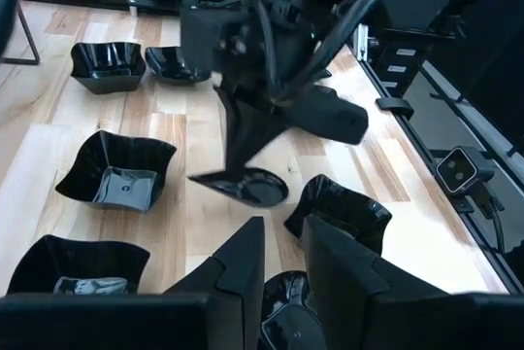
<question>How far forward of the tool tip is the square black dish at (107, 63), along the tool axis?</question>
<answer>377 mm.</answer>
<question>Where's the square black dish at (107, 63) relative to the claw, left or right?</question>
<answer>Left.</answer>
<question>Vertical offset of the square black dish at (107, 63) w.r.t. gripper axis, tool frame.</question>
<answer>Up: 57 mm.</answer>
